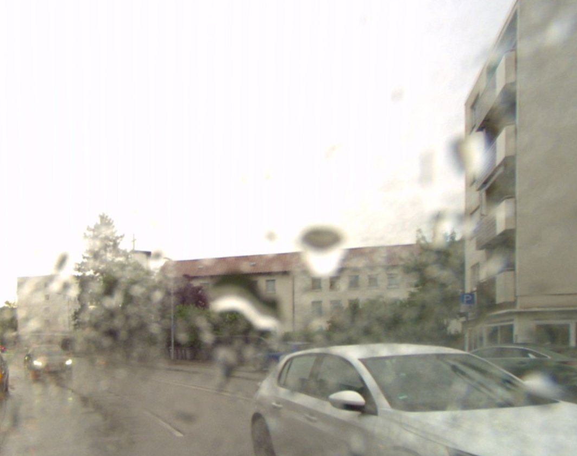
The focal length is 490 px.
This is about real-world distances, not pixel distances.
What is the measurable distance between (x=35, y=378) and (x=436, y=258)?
2830cm

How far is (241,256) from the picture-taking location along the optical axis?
2484 inches

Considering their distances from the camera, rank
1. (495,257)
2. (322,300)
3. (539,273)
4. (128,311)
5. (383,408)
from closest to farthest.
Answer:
(383,408), (539,273), (495,257), (128,311), (322,300)

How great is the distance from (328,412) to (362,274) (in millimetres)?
53910

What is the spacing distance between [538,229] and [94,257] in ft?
153

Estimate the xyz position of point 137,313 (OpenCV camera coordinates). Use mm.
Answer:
(-13972, 7571, 44792)

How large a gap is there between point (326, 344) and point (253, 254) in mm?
27603

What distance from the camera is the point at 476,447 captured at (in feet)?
11.4

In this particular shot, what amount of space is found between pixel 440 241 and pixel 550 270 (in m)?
15.8

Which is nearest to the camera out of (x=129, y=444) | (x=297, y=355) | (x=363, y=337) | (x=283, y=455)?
(x=283, y=455)

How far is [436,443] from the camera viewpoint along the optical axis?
3.52m

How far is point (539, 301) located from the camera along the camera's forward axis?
70.9ft

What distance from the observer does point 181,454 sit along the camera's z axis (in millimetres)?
6597

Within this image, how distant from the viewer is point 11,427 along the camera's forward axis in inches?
329

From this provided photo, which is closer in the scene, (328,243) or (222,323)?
(222,323)

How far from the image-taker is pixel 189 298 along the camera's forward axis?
49.7m

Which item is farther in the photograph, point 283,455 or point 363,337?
point 363,337

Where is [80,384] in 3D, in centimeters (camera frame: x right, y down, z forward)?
(-771, 569, 1697)

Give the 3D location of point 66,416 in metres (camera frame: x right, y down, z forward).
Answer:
(-4.83, 4.04, 9.73)

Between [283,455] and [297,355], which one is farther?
[297,355]

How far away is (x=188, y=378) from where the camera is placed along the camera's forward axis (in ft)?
66.8

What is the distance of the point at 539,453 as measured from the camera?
3419 millimetres

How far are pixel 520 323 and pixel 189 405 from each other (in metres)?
14.5
